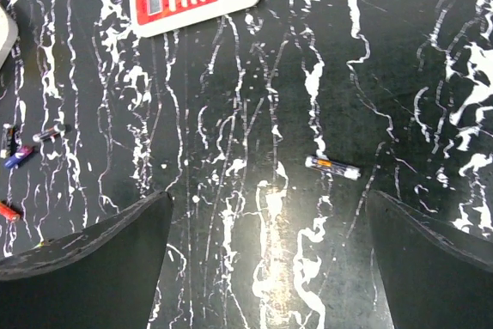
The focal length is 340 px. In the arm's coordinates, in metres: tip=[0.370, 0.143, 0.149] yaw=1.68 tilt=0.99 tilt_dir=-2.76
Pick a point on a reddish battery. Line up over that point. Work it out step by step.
Reddish battery: pixel (2, 209)
Going straight down, the gripper lands at: (336, 189)
Error right in the image ≈ -0.414 m
Error up in the image ≈ -0.027 m
Image right, in the arm's axes = (cos(yaw), sin(yaw)) = (cos(1.68), sin(1.68)) = (-0.109, 0.994)
Image up, in the arm's axes = (-sin(yaw), cos(yaw)) = (-0.994, -0.109)
Move = error right × image right + error up × image up = -0.414 × (-0.109, 0.994) + (-0.027) × (-0.994, -0.109) = (0.072, -0.409) m
Goal = tip + move = (0.370, 0.143) + (0.072, -0.409) = (0.442, -0.266) m
Length of the move = √(0.072² + (-0.409)²) = 0.415 m
Lined up already (within 0.02 m)? 0.415 ≥ 0.02, so no
